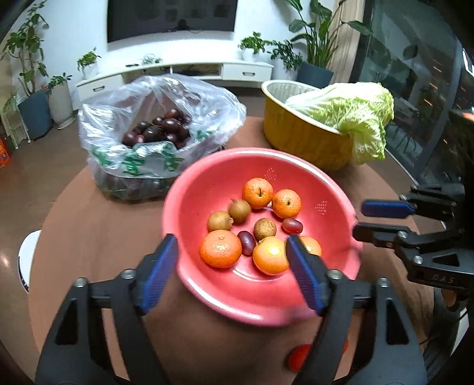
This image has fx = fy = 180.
If the frame were rotated by two half-turns, where would the small fruit at (221, 248) sit relative to the cabbage at (359, 110), left or right?
left
With x increasing rightward in the image, would sorting the list [the cabbage at (359, 110), the small fruit at (221, 248)] by descending x leave it unchanged?
yes
Sorting the cabbage at (359, 110) and the small fruit at (221, 248) by pixel row counted from the top, largest first, which ends up first in the list: the small fruit at (221, 248) or the cabbage at (359, 110)?
the small fruit
